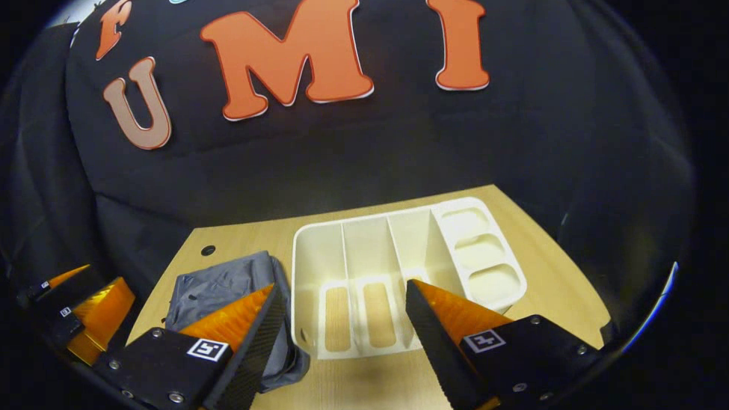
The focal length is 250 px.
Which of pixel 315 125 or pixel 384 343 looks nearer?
pixel 384 343

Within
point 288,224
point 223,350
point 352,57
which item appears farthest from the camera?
point 288,224

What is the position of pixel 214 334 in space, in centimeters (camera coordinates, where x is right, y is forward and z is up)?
(-6.6, 8.1, -7.1)

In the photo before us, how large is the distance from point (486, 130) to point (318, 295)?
2.219 feet

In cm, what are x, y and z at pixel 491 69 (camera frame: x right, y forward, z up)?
(38.5, 51.5, 42.2)

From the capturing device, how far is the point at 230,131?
0.518 meters

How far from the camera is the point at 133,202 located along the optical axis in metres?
0.585

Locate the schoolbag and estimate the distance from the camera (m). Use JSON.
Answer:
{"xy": [227, 289], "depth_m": 0.468}

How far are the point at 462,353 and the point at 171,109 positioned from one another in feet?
2.489

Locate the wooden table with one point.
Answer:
(371, 394)

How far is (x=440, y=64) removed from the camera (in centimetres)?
50.0

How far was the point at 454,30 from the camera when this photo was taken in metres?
0.438

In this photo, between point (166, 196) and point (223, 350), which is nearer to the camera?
point (223, 350)

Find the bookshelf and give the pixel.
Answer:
[404,266]

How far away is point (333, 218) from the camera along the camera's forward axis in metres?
0.729

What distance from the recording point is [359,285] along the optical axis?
49.8cm

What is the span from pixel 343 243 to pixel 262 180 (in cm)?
35.8

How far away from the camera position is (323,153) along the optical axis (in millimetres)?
602

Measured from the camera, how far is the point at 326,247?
438 millimetres

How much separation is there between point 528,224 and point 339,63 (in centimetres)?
69.0
